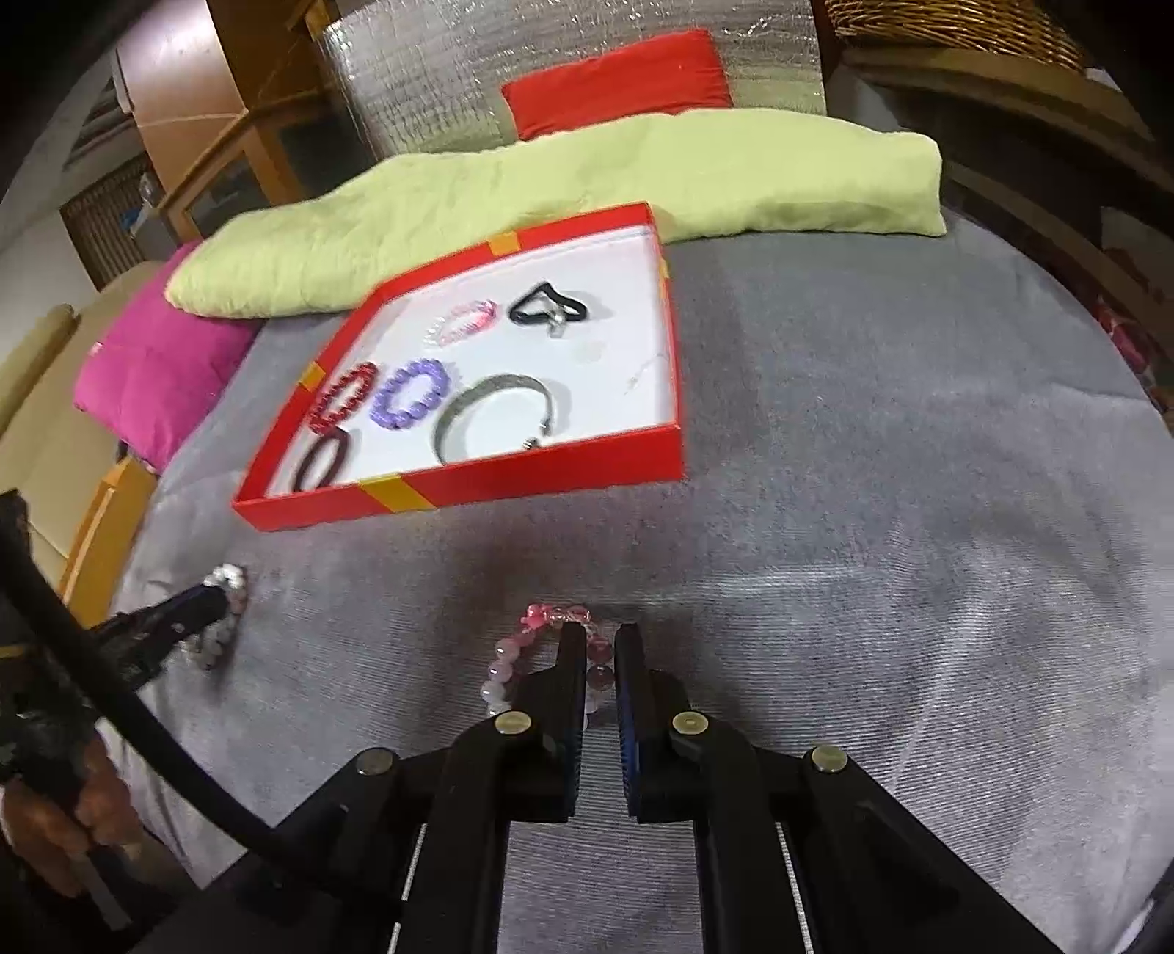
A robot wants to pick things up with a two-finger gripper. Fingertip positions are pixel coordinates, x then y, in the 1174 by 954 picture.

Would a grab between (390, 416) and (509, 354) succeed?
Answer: No

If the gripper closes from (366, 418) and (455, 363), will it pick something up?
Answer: Yes

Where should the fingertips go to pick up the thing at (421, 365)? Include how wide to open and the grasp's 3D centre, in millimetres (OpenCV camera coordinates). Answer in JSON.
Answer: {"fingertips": [[363, 412], [469, 386]], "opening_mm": 82, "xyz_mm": [-111, -71, 251]}

